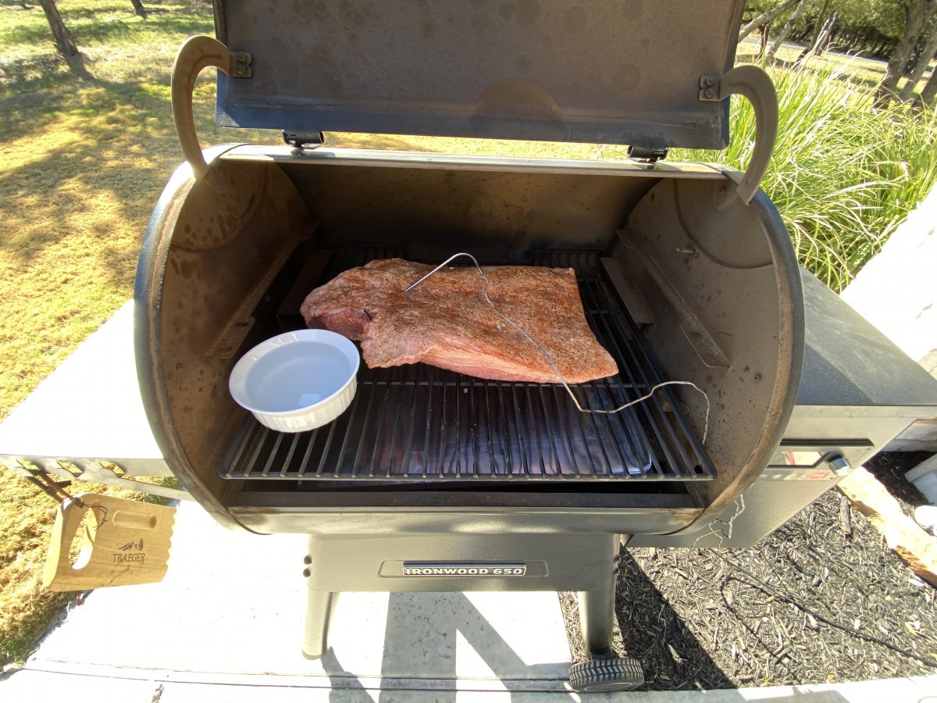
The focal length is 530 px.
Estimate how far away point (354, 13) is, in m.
0.591
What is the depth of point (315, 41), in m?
0.596
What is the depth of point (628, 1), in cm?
59.4
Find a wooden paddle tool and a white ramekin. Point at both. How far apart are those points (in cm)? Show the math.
Wooden paddle tool: pixel (108, 544), depth ≈ 61.2 cm
White ramekin: pixel (297, 380), depth ≈ 67.6 cm
Offset in the image plane ≈ 27.0 cm
Depth offset = 67.6 - 61.2 = 6.4 cm
Total distance = √(offset in the image plane² + depth offset²) = √(27.0² + 6.4²) = 27.7 cm
